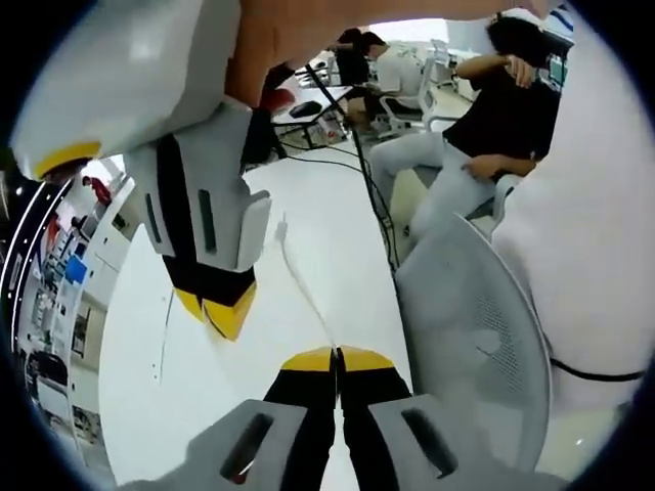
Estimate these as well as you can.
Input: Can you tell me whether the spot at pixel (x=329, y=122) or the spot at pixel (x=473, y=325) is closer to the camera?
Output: The spot at pixel (x=473, y=325)
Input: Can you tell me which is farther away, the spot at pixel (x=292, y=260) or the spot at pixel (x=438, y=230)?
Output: The spot at pixel (x=292, y=260)
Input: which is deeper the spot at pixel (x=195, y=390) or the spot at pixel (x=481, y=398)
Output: The spot at pixel (x=195, y=390)
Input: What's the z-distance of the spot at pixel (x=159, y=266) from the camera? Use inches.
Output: 22.5 inches
